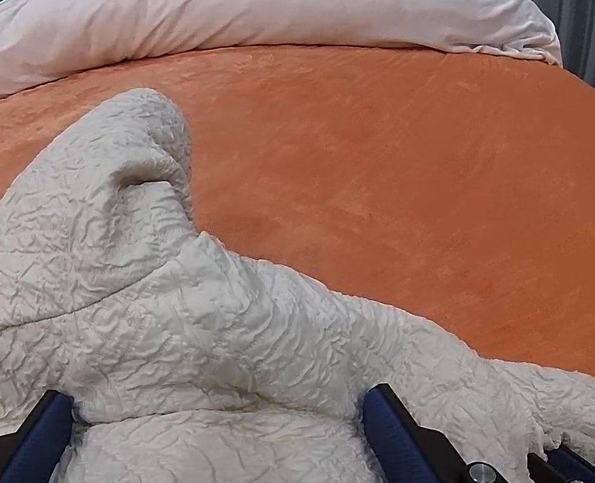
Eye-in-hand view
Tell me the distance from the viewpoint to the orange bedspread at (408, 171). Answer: 12.3 inches.
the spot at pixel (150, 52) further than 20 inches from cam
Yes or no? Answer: Yes.
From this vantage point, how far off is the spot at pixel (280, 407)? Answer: 4.2 inches.
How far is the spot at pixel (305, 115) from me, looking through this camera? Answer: 15.8 inches.
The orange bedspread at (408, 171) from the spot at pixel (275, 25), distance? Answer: 19.9 inches.
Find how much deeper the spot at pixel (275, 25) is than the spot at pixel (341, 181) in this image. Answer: 14.3 inches.
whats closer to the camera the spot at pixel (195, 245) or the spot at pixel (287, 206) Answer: The spot at pixel (195, 245).
